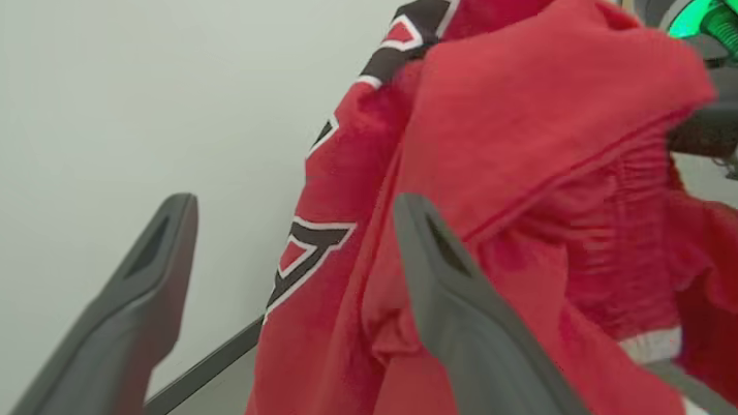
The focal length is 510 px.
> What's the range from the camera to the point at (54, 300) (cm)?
Approx. 65.4 cm.
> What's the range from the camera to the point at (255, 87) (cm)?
Approx. 81.7 cm.
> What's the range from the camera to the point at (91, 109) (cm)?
Approx. 62.7 cm.
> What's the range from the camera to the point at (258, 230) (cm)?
Approx. 90.1 cm.
